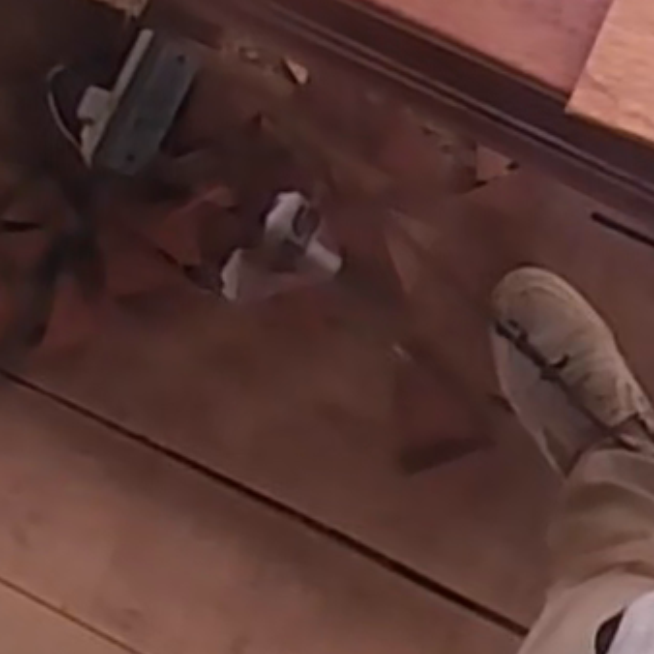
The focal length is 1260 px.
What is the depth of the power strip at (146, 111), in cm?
122.4
